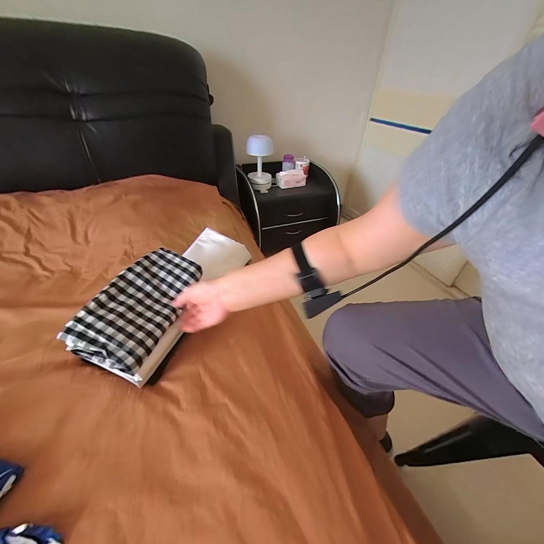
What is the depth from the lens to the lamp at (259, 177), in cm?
134.0
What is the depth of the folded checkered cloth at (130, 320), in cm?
48.0
